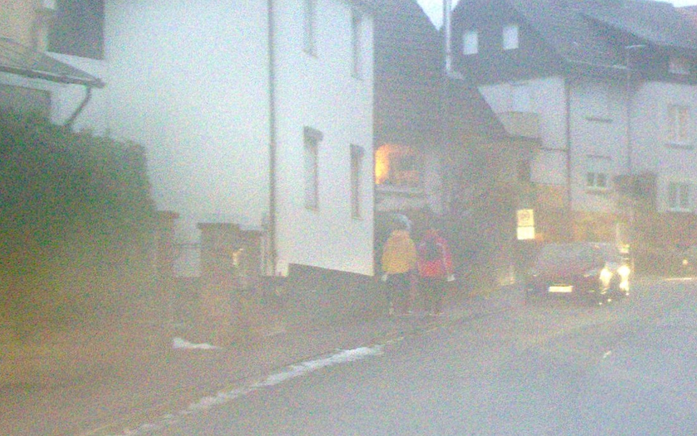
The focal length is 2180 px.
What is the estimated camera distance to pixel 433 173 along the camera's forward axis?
56085 mm

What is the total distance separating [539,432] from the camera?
702 inches

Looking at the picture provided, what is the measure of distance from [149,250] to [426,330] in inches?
444

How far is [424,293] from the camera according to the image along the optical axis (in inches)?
1567

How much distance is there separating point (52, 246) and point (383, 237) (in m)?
19.7

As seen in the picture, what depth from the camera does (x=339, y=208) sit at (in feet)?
119

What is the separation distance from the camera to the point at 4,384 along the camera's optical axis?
19.5m

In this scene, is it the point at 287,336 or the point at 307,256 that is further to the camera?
the point at 307,256

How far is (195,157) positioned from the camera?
35.3 meters

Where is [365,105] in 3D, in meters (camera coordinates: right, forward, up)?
(0.31, 38.27, 1.97)

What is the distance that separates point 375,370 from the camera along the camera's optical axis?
2577cm

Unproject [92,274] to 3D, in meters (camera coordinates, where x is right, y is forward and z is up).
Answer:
(-2.50, 21.19, -0.55)

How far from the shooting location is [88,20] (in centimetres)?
3571

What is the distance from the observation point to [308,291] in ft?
113

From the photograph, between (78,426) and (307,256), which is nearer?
(78,426)

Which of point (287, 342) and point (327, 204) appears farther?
point (327, 204)

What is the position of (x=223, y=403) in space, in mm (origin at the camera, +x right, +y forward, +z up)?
(-1142, 19906, -1690)

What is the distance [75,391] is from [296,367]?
23.4 feet

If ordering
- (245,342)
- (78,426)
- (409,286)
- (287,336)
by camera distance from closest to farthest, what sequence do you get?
(78,426)
(245,342)
(287,336)
(409,286)

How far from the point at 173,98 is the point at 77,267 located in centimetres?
1504

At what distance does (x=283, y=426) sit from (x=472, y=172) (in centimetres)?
3900

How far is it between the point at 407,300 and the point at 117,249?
17874 millimetres

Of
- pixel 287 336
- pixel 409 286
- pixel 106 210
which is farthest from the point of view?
pixel 409 286
